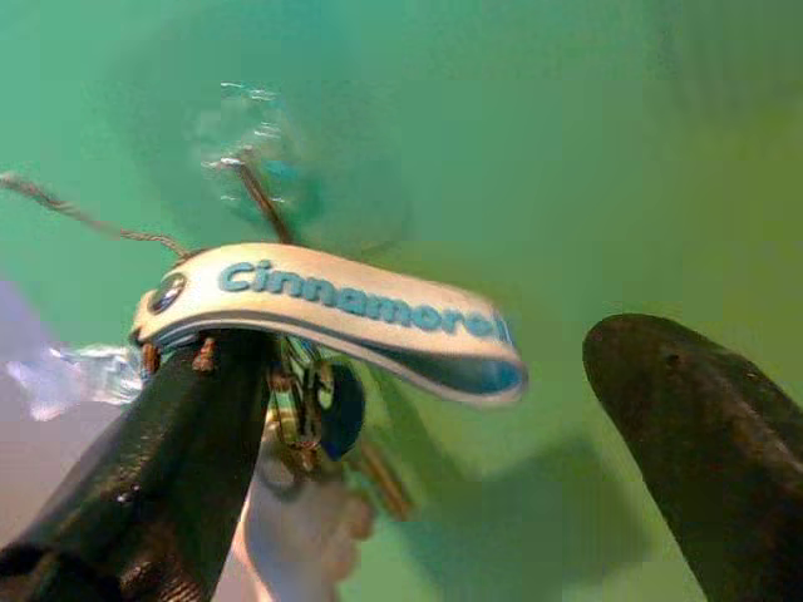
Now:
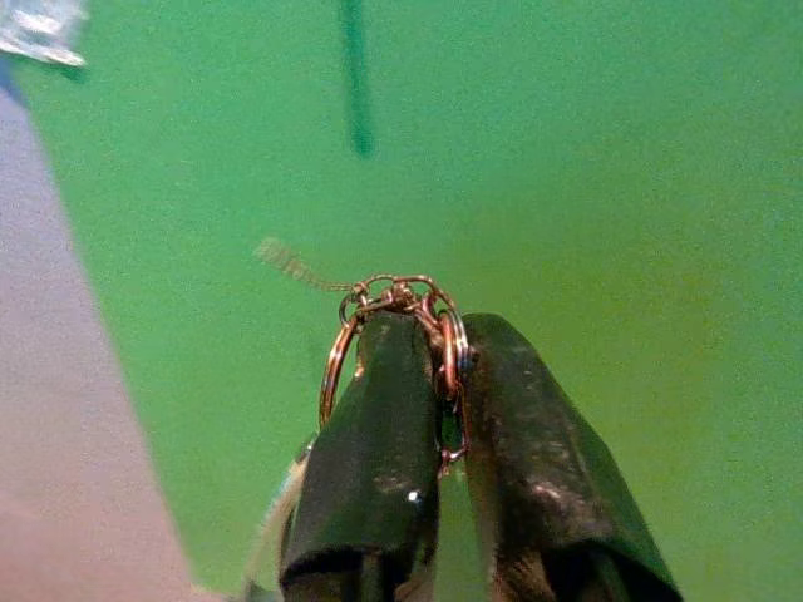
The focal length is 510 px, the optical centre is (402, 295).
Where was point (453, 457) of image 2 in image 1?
on the gripper
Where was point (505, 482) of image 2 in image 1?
on the gripper
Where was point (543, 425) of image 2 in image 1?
on the gripper
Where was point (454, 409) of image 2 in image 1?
on the gripper
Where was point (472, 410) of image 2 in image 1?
on the gripper
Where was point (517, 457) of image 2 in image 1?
on the gripper
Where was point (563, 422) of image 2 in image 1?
on the gripper
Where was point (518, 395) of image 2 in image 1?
on the gripper
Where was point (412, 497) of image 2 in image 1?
on the gripper
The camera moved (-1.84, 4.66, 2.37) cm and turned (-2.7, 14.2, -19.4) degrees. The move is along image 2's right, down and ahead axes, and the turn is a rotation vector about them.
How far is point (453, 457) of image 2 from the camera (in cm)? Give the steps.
Same point in image 1: it moves with the camera, so can't triangulate
Depth ≈ 8.3 cm
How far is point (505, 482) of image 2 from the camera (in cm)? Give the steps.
Same point in image 1: it moves with the camera, so can't triangulate
Depth ≈ 6.1 cm
